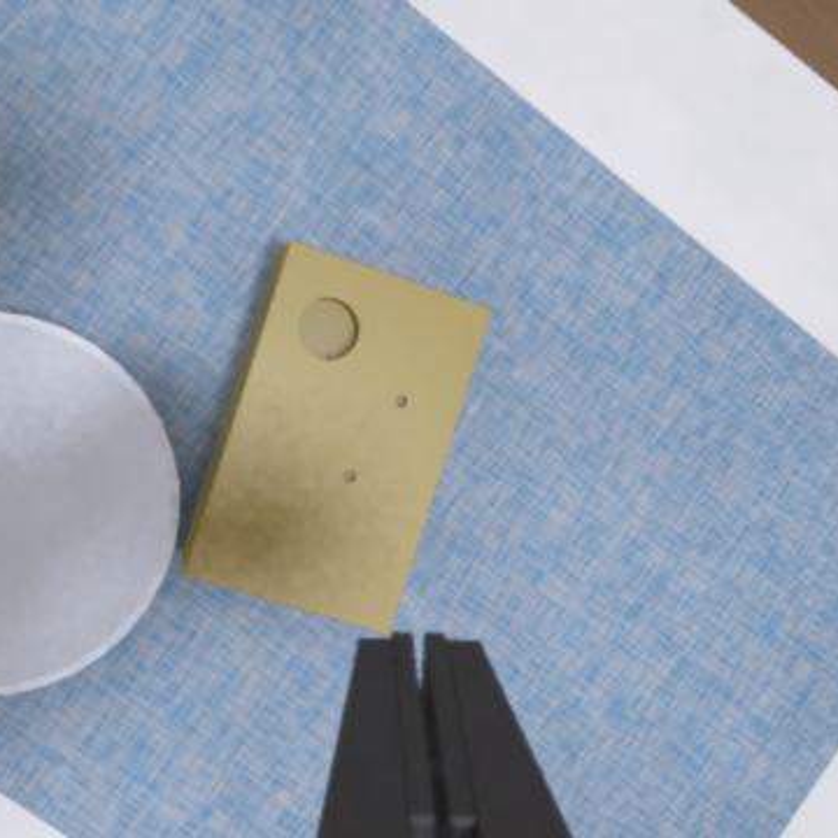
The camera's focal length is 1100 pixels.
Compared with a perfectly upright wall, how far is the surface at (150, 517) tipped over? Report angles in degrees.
about 46 deg
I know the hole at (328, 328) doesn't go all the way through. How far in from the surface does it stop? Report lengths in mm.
about 10 mm
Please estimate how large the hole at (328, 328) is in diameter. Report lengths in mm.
about 21 mm
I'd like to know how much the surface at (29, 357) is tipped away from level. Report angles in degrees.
about 39 deg
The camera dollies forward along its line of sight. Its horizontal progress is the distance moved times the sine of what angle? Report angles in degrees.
about 13 deg
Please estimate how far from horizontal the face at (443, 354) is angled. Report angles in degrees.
about 0 deg
